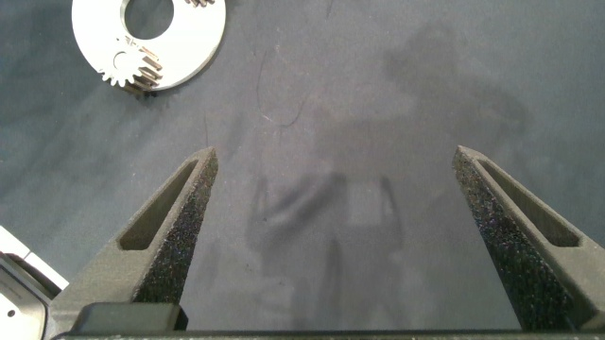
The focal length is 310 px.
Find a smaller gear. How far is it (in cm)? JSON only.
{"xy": [133, 67], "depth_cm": 26.2}
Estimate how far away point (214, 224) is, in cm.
27.2
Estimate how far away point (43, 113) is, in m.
0.284
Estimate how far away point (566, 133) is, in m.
0.257
